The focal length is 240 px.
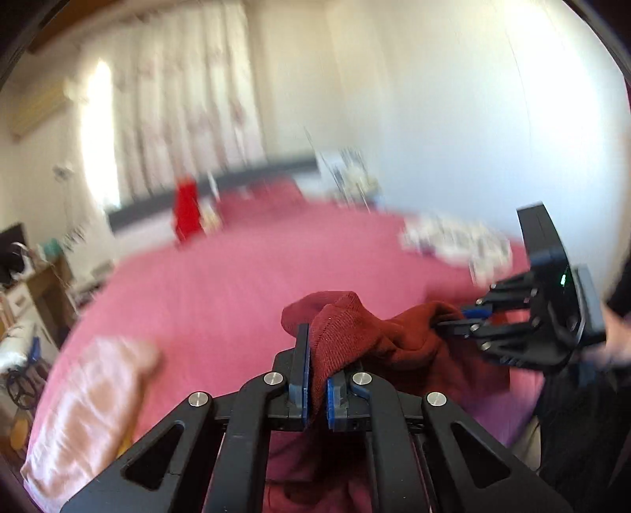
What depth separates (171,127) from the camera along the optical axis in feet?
4.709

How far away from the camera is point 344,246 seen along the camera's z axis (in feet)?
2.867

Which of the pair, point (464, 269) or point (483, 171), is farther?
point (483, 171)

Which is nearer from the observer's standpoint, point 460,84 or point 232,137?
point 460,84

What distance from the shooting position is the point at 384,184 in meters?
1.989

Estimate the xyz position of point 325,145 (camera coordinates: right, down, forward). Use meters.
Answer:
(0.109, -1.085, 1.987)

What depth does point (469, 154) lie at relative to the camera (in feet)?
3.957

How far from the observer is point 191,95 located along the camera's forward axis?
140.3 cm

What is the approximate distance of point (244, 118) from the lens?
1657 millimetres

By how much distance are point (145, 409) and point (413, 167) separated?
79.36 inches

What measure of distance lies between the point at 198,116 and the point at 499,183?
2.183m

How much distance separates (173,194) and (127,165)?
49.9 centimetres

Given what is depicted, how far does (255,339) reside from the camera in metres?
0.492

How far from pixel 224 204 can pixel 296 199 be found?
1.798 feet

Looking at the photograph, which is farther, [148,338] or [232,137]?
[232,137]

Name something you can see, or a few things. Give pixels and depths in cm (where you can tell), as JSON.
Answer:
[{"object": "dark headboard", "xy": [252, 177], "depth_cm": 183.3}, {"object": "white wall", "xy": [473, 118], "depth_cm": 107.0}, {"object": "light pink pillow", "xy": [91, 399]}, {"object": "bright red cloth", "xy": [185, 208], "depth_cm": 159.0}, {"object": "pink bed", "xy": [236, 284]}]

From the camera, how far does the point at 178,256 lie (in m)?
1.151

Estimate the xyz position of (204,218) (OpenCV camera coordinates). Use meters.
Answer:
(-0.800, -0.350, 1.643)
